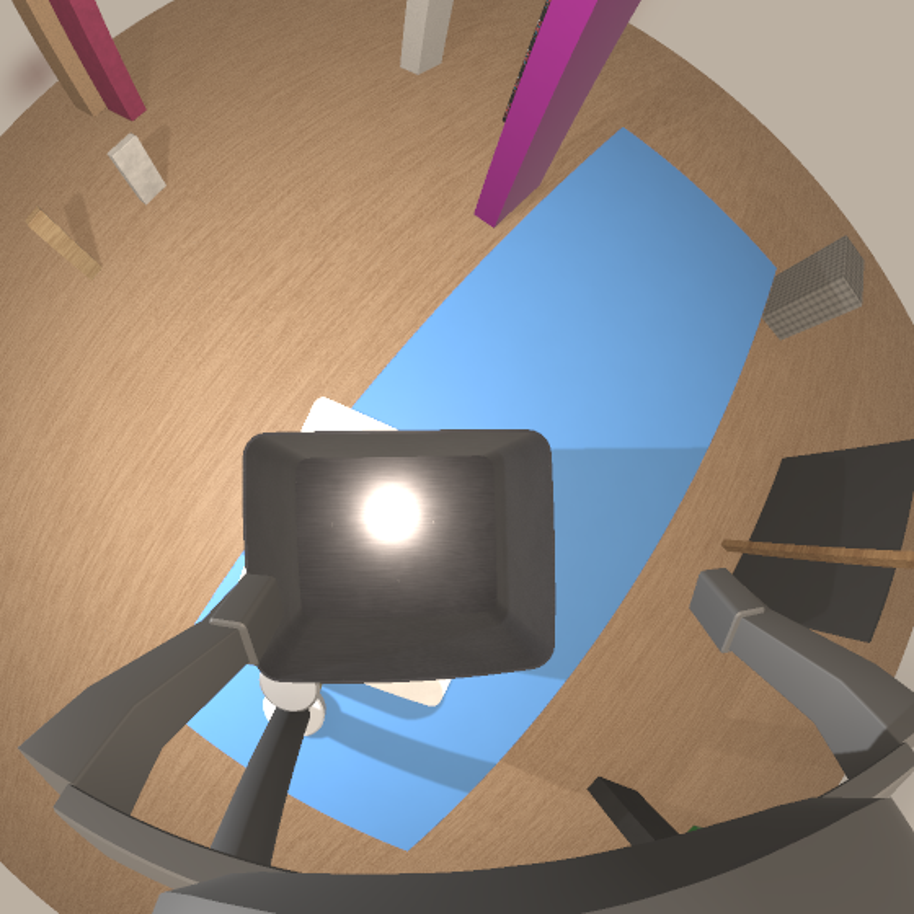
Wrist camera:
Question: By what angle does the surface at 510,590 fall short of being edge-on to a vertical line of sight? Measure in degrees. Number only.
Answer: 0

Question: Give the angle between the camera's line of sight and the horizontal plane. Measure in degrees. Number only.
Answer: 79

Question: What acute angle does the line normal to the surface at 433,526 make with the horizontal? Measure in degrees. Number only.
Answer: 90

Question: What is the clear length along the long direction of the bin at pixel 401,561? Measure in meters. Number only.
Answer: 0.27

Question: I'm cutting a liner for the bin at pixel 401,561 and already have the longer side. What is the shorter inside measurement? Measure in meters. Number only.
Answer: 0.22

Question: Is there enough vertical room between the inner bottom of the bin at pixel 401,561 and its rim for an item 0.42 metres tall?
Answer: no

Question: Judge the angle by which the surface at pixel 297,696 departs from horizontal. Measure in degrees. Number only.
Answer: 0

